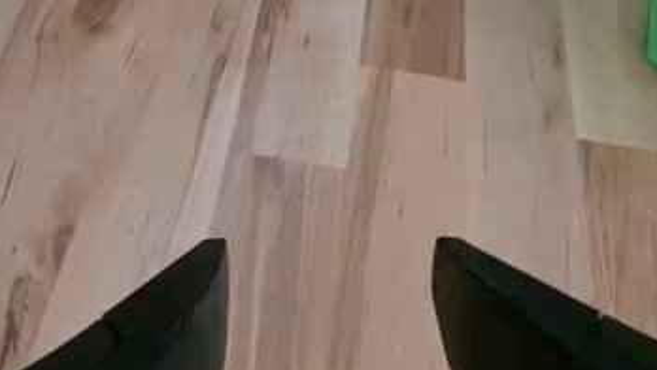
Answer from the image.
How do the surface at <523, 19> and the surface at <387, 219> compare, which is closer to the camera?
the surface at <387, 219>
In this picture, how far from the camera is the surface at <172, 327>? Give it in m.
0.072 meters
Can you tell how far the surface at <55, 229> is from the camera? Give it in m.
0.196 meters
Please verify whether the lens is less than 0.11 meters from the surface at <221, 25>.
nope
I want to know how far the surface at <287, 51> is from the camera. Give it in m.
0.244 meters
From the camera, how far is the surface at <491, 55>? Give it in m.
0.258 meters
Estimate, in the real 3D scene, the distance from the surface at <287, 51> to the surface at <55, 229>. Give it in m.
0.111 meters
